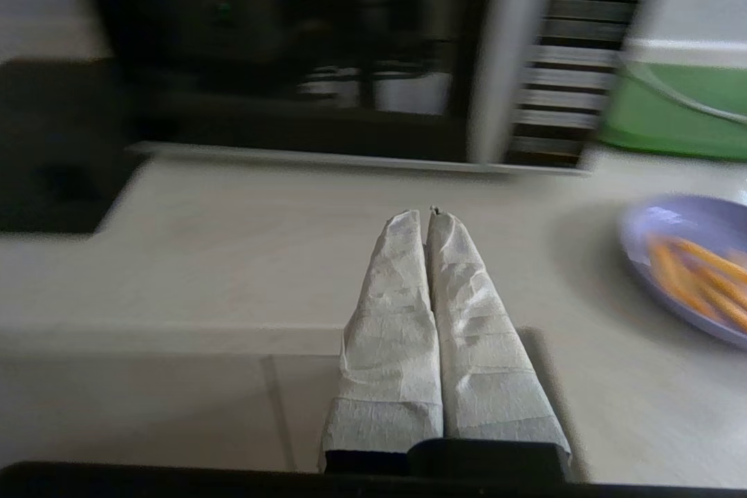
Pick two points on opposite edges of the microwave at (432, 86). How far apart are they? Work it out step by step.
True size ~ 47.9 cm
Opposite edges: (122, 86), (613, 86)
Apparent size = 613 - 122 = 491 px
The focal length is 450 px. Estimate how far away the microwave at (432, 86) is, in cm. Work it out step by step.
Distance = focal length * true size / apparent size = 450 * 47.9 / 491 = 43.9 cm
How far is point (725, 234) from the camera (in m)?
0.44
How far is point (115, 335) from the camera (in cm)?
34.2
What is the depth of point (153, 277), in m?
0.36
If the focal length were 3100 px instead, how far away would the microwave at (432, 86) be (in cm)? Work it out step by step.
Distance = focal length * true size / apparent size = 3100 * 47.9 / 491 = 302.4 cm
